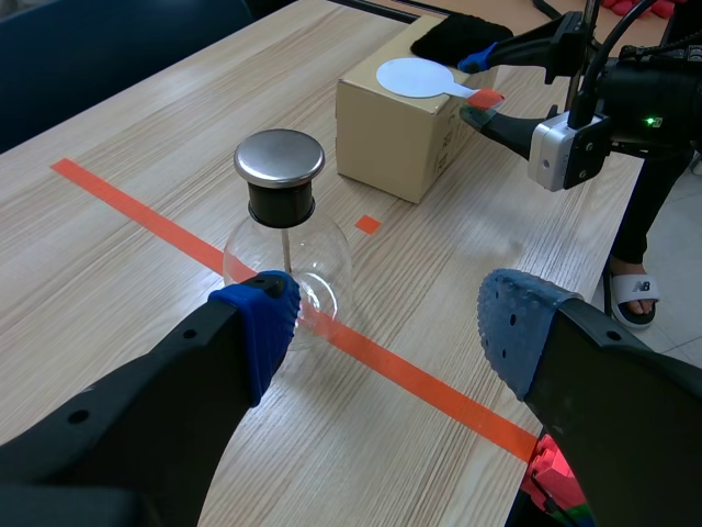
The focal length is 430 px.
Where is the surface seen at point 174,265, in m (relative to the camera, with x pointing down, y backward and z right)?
(-0.007, -0.377, -0.157)

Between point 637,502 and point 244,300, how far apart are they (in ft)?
0.304

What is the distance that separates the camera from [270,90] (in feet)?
1.803

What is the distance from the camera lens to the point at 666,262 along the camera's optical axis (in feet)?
4.648

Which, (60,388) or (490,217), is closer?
(60,388)

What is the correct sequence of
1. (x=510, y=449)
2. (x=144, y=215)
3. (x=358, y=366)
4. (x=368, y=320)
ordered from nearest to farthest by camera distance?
(x=510, y=449)
(x=358, y=366)
(x=368, y=320)
(x=144, y=215)

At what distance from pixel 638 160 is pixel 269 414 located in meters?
0.482

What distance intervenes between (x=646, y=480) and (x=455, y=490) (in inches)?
8.71

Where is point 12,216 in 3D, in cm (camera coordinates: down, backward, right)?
(-5.3, -40.8, -32.7)

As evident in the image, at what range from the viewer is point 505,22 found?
2.247 ft

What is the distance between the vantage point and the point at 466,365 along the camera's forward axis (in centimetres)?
32.8

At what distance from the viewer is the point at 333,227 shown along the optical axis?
299 millimetres

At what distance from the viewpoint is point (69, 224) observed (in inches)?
15.86

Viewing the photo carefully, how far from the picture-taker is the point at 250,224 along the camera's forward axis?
0.909 ft

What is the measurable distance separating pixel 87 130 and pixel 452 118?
41.1 cm

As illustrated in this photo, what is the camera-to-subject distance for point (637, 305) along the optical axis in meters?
1.243

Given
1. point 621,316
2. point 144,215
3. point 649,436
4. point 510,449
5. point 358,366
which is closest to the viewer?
point 649,436

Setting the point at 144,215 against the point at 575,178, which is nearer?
the point at 575,178

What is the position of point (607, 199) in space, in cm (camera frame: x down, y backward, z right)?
(-7.6, -44.4, 26.2)

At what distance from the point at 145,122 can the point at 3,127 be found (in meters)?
0.155

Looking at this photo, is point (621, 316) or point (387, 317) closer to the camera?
point (387, 317)

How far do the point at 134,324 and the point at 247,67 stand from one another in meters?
0.404

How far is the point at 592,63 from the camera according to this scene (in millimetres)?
261
